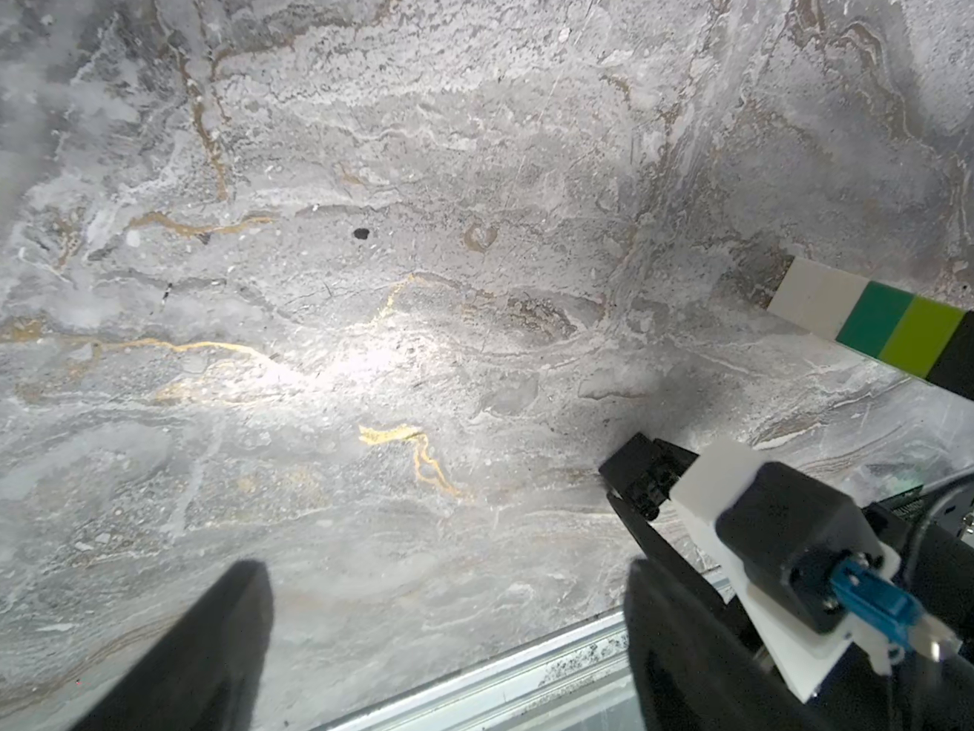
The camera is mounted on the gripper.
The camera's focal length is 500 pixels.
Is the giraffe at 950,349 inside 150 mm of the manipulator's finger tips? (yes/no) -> no
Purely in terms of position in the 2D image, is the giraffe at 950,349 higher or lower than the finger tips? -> higher
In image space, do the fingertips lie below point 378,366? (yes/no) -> yes
